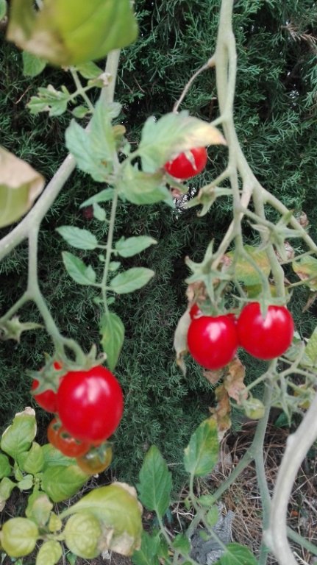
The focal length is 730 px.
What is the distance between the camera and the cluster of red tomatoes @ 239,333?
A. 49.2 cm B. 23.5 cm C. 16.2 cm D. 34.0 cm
D
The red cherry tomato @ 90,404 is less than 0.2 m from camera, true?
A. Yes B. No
B
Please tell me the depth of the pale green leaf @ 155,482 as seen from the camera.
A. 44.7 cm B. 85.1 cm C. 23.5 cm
A
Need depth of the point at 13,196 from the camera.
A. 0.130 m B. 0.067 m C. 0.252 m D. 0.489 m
C
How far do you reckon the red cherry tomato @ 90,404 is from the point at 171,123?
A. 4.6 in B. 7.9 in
A
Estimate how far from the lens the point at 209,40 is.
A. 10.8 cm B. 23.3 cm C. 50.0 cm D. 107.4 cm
C
